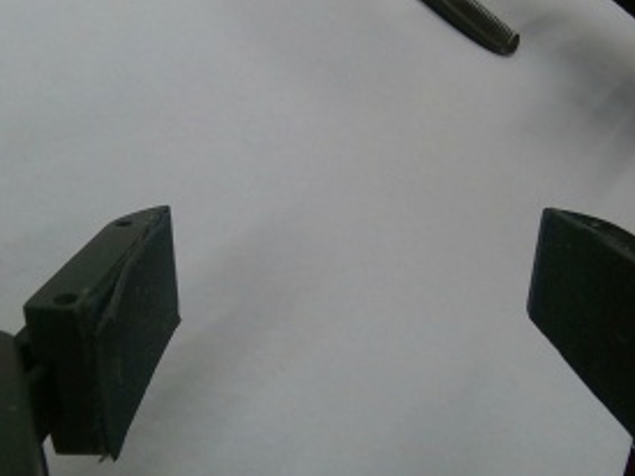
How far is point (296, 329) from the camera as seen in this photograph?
0.160m

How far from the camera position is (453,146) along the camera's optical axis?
0.829 ft

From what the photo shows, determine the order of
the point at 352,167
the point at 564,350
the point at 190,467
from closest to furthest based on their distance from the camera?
1. the point at 564,350
2. the point at 190,467
3. the point at 352,167

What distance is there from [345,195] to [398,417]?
0.086 m

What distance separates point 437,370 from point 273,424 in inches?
2.54

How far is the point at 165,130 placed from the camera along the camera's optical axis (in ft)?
0.584

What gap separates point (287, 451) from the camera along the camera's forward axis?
0.138 m

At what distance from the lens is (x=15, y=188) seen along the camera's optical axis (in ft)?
0.468

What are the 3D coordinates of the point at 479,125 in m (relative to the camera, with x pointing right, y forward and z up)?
(0.088, 0.274, 0.061)

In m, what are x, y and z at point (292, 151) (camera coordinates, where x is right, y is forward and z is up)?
(-0.010, 0.201, 0.035)

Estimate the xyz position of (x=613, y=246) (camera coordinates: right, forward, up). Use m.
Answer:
(0.052, 0.089, -0.001)

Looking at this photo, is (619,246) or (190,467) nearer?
(619,246)

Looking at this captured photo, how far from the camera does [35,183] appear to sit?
146 mm

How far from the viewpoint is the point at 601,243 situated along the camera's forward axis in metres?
0.091

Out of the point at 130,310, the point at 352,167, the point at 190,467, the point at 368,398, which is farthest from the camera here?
the point at 352,167

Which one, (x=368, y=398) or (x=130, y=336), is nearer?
(x=130, y=336)

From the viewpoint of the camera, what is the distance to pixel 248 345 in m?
0.149

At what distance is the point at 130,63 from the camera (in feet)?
0.615

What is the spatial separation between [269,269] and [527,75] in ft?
0.842

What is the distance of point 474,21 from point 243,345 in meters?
0.271

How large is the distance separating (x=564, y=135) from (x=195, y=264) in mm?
257

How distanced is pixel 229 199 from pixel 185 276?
0.035m

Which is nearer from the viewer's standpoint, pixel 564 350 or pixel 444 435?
pixel 564 350
